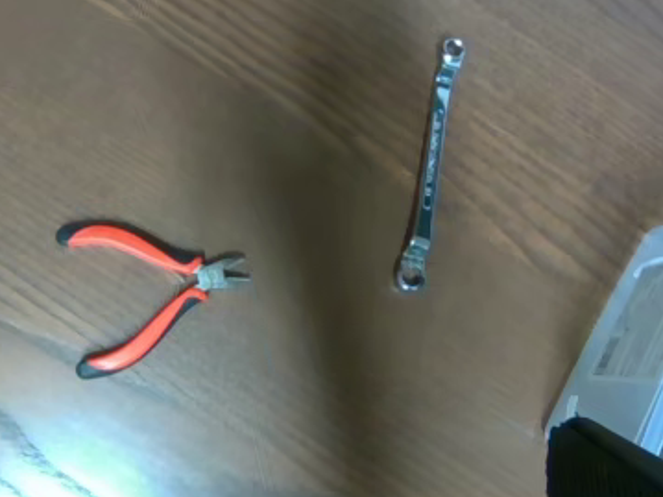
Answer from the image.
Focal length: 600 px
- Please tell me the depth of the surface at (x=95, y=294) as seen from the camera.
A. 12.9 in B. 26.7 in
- A
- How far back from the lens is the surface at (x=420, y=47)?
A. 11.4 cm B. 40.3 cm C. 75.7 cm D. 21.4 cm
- B
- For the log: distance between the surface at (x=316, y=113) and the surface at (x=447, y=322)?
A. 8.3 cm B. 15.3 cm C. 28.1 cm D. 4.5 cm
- B
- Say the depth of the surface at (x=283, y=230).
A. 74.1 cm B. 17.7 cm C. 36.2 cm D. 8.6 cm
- C
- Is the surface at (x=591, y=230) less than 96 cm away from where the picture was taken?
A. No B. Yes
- B
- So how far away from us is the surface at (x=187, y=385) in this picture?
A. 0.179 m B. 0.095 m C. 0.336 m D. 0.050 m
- C
